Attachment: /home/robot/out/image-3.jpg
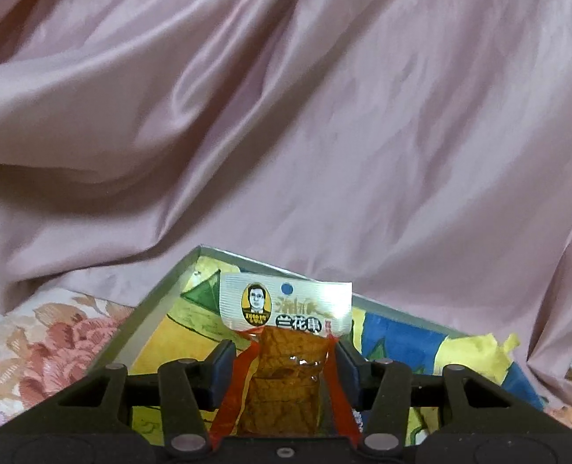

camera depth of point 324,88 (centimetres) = 35.8
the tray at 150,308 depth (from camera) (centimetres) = 21.0
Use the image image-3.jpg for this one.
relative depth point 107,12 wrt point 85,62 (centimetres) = 6.7
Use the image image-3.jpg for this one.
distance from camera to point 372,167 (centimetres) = 36.3
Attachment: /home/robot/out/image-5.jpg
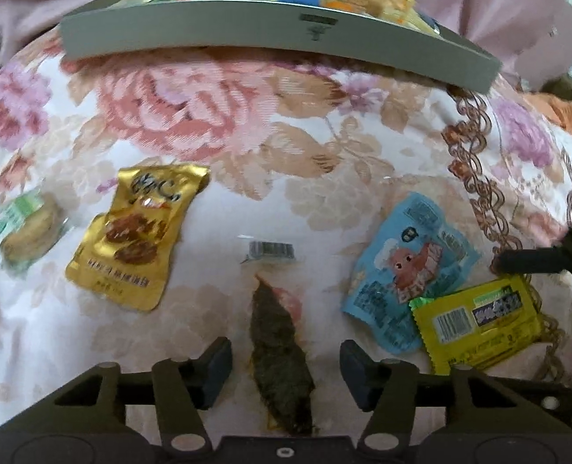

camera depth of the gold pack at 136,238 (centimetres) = 17.9
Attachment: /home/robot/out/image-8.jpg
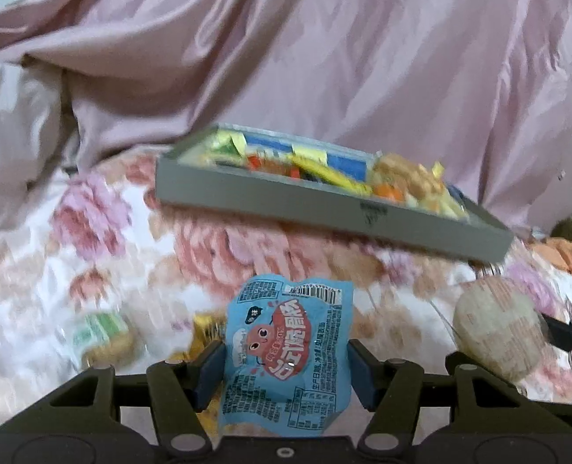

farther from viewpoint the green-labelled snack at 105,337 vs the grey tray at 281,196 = grey tray
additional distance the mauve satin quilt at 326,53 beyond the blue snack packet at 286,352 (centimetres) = 38.5
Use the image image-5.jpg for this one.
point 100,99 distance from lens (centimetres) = 22.5
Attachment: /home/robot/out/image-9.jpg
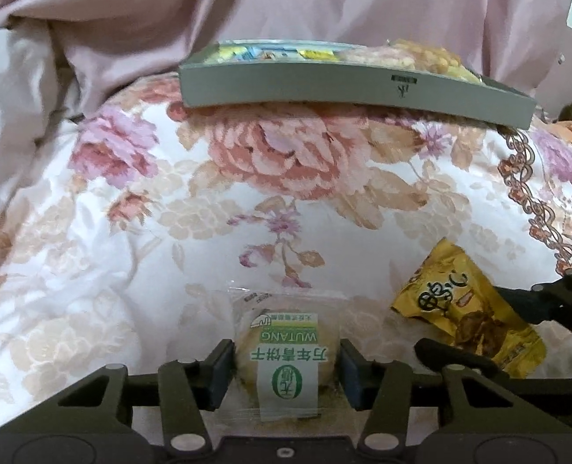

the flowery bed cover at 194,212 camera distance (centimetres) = 25.4
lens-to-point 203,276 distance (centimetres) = 20.4
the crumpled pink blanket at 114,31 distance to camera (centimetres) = 32.7
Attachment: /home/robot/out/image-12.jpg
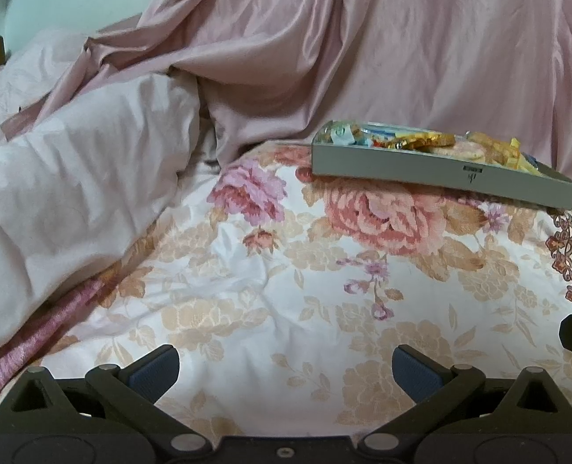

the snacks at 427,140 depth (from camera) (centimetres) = 39.7
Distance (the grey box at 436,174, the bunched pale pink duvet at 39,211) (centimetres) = 38.3
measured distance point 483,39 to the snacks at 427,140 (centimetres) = 34.3
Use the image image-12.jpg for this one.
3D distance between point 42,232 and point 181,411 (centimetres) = 17.9
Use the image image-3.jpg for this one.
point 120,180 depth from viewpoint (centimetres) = 26.8
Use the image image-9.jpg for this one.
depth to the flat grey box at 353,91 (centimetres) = 24.9
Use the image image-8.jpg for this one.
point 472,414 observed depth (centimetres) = 5.8
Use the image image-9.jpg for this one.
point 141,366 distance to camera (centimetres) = 14.3
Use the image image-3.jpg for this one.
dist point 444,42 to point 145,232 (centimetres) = 40.0
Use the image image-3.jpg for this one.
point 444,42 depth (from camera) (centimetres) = 31.9
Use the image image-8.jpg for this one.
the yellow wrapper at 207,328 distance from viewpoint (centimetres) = 23.3
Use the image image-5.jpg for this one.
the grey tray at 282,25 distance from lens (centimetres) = 18.7
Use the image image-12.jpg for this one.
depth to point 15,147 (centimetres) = 20.8
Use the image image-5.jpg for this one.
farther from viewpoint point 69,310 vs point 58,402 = point 69,310
